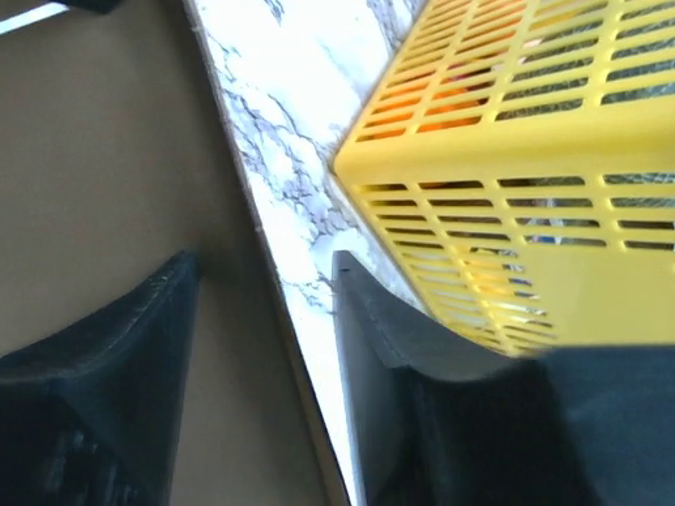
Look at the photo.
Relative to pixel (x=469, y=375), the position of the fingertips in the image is higher.
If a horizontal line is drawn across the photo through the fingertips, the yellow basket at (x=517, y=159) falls above it.
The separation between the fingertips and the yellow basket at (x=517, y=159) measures 151mm.
